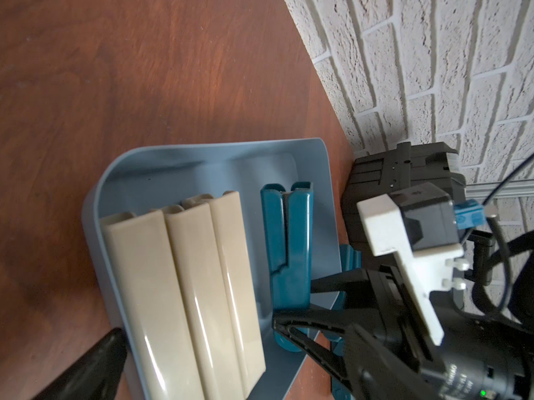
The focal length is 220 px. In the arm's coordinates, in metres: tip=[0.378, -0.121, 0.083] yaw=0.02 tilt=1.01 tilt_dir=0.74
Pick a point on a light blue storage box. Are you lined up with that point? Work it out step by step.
Light blue storage box: at (156, 175)
Spot straight below the gripper: (199, 315)
Error right in the image: about -0.003 m
Error up in the image: about 0.073 m
Image right, in the arm's axes = (cos(yaw), sin(yaw)) = (cos(0.02), sin(0.02)) = (1.000, 0.020)
Image up, in the arm's axes = (-sin(yaw), cos(yaw)) = (-0.020, 1.000)
Move = error right * image right + error up * image up = -0.003 * (1.000, 0.020) + 0.073 * (-0.020, 1.000) = (-0.004, 0.073) m
New position = tip + move = (0.378, -0.121) + (-0.004, 0.073) = (0.374, -0.048) m
Distance to move = sqrt((-0.004)^2 + 0.073^2) = 0.073 m
Lined up (within 0.02 m)? 0.073 >= 0.02, so no
